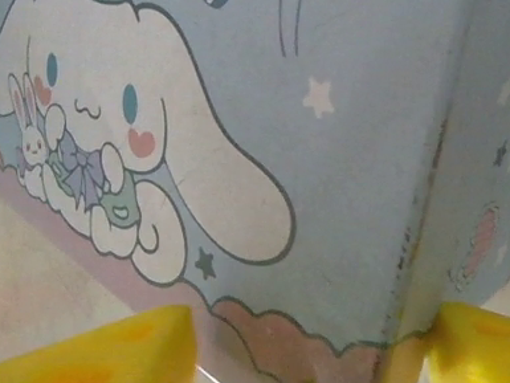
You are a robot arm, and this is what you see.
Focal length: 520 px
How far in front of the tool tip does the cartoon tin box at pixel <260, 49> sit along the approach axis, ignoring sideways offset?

0.9cm

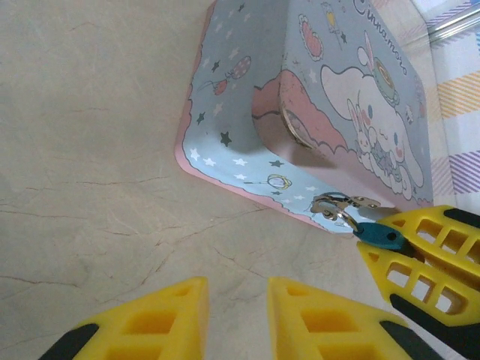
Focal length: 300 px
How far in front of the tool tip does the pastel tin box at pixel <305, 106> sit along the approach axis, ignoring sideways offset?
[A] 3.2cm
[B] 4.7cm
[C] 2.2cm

B

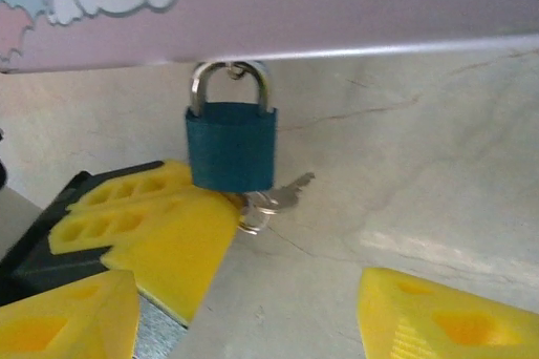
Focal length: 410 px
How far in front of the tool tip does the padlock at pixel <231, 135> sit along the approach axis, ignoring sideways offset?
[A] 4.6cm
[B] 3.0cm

B

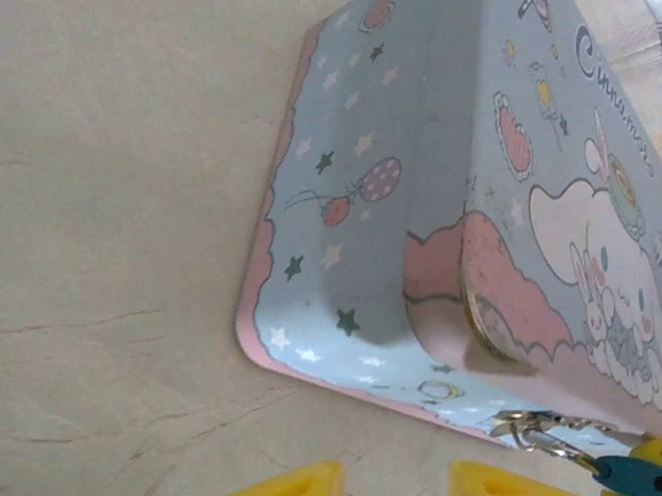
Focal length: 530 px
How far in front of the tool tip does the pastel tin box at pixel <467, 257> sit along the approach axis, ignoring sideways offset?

2.0cm

